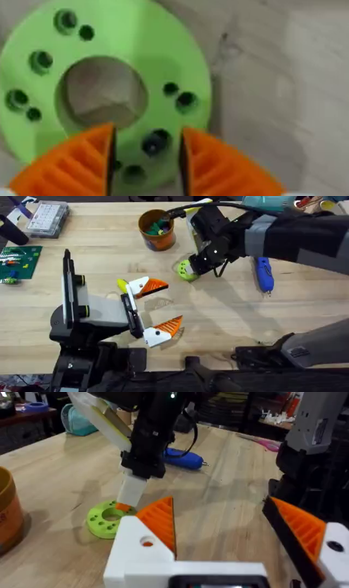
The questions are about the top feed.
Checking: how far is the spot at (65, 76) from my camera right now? 21.1 cm.
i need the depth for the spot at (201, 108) 20.3 cm.
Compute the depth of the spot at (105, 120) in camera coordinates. 22.0 cm.
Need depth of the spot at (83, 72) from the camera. 21.6 cm.
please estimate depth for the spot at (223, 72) 22.2 cm.
